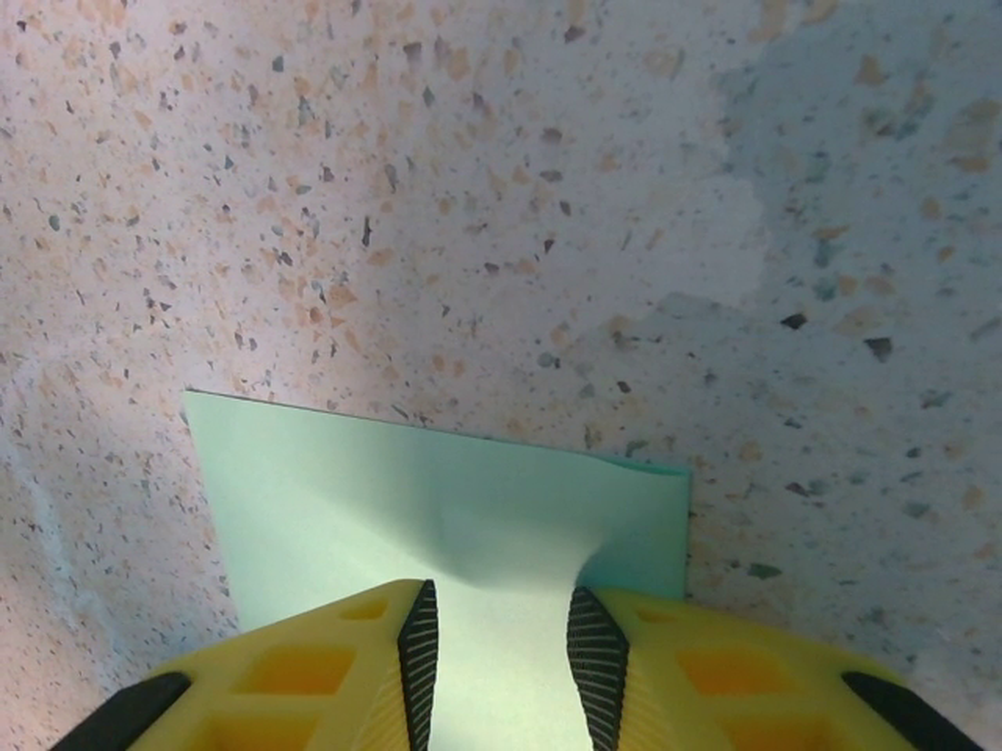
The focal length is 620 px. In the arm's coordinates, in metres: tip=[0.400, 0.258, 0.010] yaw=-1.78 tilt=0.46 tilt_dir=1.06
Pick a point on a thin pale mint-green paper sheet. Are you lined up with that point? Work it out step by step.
Thin pale mint-green paper sheet: pixel (332, 504)
Spot straight below the gripper: (521, 596)
Error right in the picture ≈ -0.036 m
Error up in the picture ≈ 0.008 m
Picture right, in the arm's axes = (cos(yaw), sin(yaw)) = (cos(-1.78), sin(-1.78)) = (-0.208, -0.978)
Picture up, in the arm's axes = (-sin(yaw), cos(yaw)) = (0.978, -0.208)
Move = error right · picture right + error up · picture up = -0.036 · (-0.208, -0.978) + 0.008 · (0.978, -0.208) = (0.015, 0.034) m
Goal = tip + move = (0.400, 0.258) + (0.015, 0.034) = (0.415, 0.292) m
Length of the move = √(0.015² + 0.034²) = 0.037 m
Lined up (within 0.02 m)? 0.037 ≥ 0.02, so no
